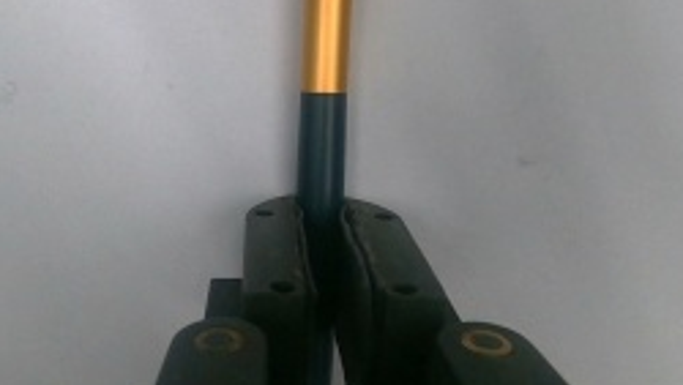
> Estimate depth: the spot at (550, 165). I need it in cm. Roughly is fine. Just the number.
11
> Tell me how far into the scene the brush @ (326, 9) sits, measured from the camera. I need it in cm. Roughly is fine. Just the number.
9
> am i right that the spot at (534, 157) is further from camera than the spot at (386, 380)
yes
